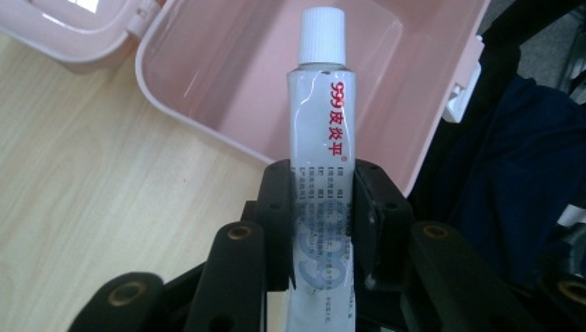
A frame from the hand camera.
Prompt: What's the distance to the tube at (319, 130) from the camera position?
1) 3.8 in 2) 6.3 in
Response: 1)

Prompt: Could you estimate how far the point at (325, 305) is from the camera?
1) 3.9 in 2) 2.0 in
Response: 1)

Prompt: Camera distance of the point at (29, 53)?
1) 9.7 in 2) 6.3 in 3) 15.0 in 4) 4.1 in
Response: 1)

